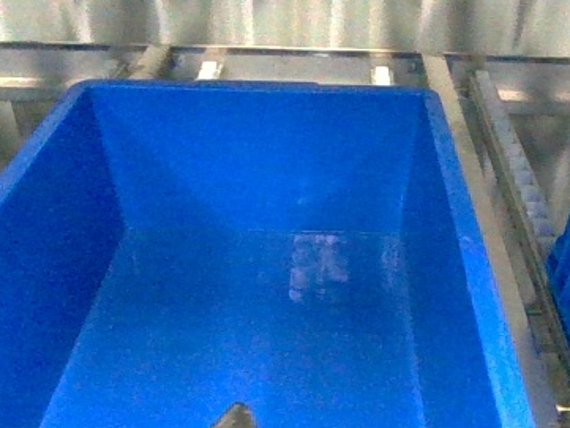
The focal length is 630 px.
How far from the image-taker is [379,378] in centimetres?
54.3

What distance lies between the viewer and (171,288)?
0.654 m

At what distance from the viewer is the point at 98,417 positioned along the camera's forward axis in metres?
0.508

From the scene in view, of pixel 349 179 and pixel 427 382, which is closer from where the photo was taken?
pixel 427 382

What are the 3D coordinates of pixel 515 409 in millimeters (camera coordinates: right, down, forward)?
(120, 102, 311)

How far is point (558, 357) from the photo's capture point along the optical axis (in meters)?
0.534

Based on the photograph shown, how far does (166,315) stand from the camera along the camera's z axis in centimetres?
61.8

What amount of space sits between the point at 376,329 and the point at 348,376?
0.069 m

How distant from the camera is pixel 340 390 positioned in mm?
531

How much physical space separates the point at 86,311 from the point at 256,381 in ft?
0.608

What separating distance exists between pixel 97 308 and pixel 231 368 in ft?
0.527

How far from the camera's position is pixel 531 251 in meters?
0.644

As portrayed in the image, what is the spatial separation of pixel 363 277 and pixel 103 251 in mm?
271

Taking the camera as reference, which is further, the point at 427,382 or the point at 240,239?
the point at 240,239

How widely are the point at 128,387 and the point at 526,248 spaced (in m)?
0.421

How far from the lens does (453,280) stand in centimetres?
44.7

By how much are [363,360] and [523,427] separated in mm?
265

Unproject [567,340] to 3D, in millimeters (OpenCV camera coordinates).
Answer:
(259, 115, 549)

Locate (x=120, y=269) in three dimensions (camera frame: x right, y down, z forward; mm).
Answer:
(-173, 60, 680)

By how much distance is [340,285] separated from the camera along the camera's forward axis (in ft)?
2.139
